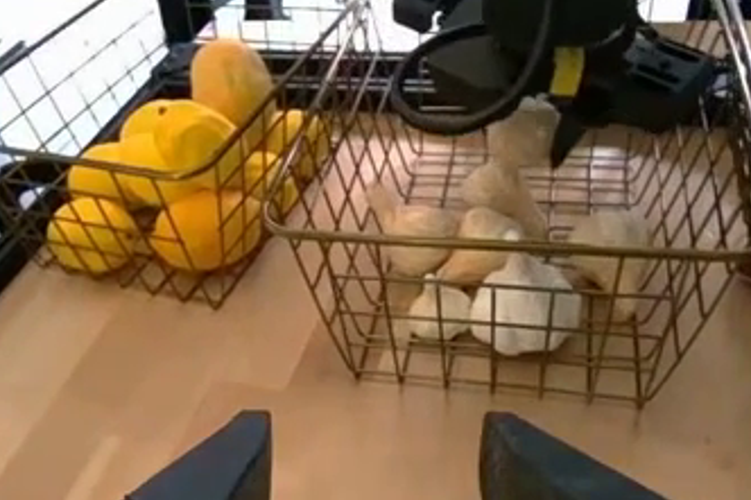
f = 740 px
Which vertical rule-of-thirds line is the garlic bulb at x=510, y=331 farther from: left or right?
left
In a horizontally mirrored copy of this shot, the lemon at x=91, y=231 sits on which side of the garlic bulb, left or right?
right
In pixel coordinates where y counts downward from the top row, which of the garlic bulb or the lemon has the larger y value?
the garlic bulb
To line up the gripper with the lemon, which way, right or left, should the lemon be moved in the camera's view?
right
